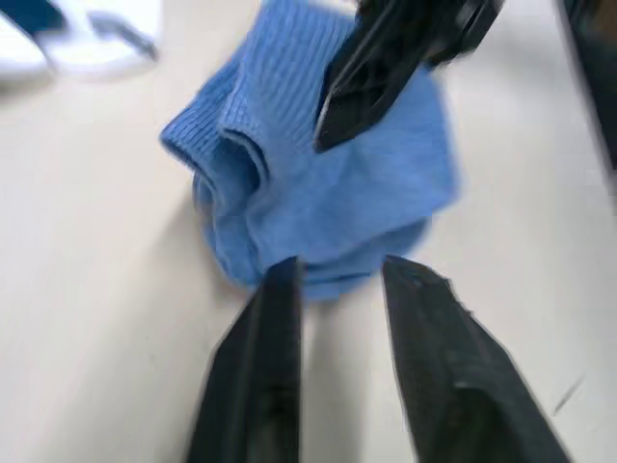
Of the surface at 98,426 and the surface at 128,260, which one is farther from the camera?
surface at 128,260

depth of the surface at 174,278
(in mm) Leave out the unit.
139

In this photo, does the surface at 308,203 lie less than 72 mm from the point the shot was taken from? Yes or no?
No.

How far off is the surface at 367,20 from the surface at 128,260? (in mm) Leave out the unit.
118

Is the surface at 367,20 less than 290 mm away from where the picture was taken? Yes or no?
Yes.

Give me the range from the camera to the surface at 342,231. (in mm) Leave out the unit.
125

